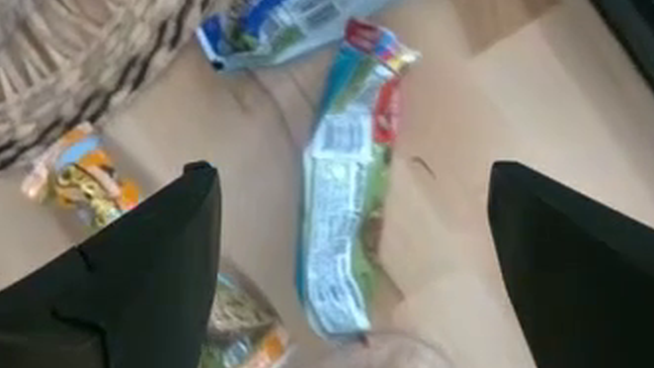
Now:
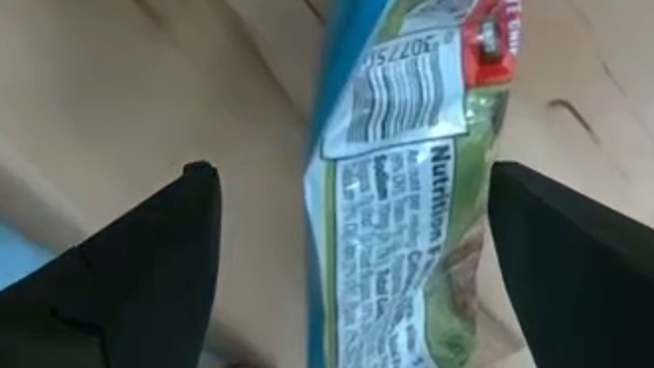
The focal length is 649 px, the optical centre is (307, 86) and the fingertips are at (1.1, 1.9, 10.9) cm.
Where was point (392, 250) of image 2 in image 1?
[337, 207]
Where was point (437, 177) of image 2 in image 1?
[358, 178]
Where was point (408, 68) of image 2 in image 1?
[348, 124]
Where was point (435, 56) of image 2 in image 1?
[360, 123]
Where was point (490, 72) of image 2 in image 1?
[384, 136]
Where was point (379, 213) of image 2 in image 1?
[333, 188]
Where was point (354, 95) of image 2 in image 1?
[325, 131]
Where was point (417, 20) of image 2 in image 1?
[352, 102]
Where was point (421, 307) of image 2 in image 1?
[349, 249]
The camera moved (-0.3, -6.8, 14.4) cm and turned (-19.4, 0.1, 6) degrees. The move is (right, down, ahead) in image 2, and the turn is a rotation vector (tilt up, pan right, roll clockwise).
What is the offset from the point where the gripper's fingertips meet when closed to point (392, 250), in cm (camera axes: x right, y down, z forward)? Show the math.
Match in image 1: (337, 207)
Lens distortion: small
Corrected for the turn = (337, 207) rotated by (19.4, -0.1, -6) degrees = (337, -18)
Disparity in y = -18 - 250 = -268 px
Pixels from centre = -18 - 86 = -104 px
Depth = (focal length * move down - pixels from centre * move ahead) / disparity = (649 * (-6.8) - (-104) * 14.4) / (-268) = (-4413.2 - (-1497.6)) / (-268) = -2915.6 / (-268) = 10.9 cm
Right of the camera = (x - centre x) * depth / focal length = (392 - 307) * 10.9 / 649 = 1.4 cm
Down from the camera = (y - centre y) * depth / focal length = (250 - 86) * 10.9 / 649 = 2.8 cm
From the fingertips = (right, down, depth) - fingertips = (1.4, 2.8, 10.9) - (1.1, 1.9, 10.9) = (0.3, 0.9, 0.0) cm
Is that point where the fingertips would close? yes
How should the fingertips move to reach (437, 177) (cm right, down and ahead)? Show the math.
Match in image 1: (358, 178)
Lens distortion: small
Corrected for the turn = (358, 178) rotated by (19.4, -0.1, -6) degrees = (355, -50)
Disparity in y = -50 - 177 = -227 px
Pixels from centre = -50 - 86 = -136 px
Depth = (focal length * move down - pixels from centre * move ahead) / disparity = (649 * (-6.8) - (-136) * 14.4) / (-227) = (-4413.2 - (-1958.4)) / (-227) = -2454.8 / (-227) = 10.8 cm
Right of the camera = (x - centre x) * depth / focal length = (437 - 307) * 10.8 / 649 = 2.2 cm
Down from the camera = (y - centre y) * depth / focal length = (177 - 86) * 10.8 / 649 = 1.5 cm
From the fingertips = (right, down, depth) - fingertips = (2.2, 1.5, 10.8) - (1.1, 1.9, 10.9) = (1.1, -0.4, -0.1) cm
Is that point where the fingertips would close? yes
